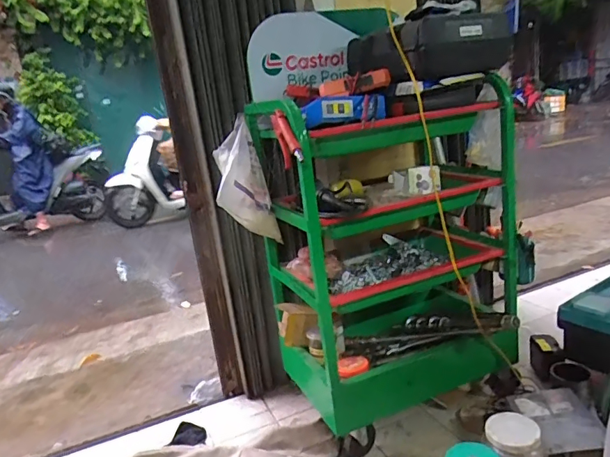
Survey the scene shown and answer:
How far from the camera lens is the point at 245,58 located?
1.282 m

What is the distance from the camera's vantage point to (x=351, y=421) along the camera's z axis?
1.180m

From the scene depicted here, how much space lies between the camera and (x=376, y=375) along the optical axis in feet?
3.908

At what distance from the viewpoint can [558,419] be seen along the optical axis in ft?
3.707

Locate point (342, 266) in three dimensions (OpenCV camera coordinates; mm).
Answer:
(106, 108, 1370)

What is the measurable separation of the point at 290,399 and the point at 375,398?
440mm

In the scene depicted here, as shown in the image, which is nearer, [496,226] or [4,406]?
[496,226]

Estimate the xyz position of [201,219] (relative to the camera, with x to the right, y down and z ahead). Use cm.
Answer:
(-31.0, -2.8, 143.6)

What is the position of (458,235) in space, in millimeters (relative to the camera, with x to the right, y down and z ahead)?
(469, 20, 1466)

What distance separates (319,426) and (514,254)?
68.3 cm

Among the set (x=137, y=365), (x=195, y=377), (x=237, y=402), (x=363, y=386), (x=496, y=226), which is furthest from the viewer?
(x=137, y=365)

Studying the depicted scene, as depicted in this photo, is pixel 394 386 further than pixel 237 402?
No

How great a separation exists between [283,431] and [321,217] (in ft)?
1.930

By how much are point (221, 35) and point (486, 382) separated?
4.081 ft

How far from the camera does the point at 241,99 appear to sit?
1.304 metres

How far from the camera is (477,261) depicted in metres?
1.277

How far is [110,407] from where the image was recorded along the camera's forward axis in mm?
1594

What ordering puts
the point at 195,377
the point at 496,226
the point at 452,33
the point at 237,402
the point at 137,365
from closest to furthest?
the point at 452,33 → the point at 496,226 → the point at 237,402 → the point at 195,377 → the point at 137,365

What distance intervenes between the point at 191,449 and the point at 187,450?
0.017 meters

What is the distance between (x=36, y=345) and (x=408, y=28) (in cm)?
221.9

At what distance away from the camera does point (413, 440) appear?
1.272 metres

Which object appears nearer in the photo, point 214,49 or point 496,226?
point 214,49

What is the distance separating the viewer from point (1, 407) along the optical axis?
163.2 cm
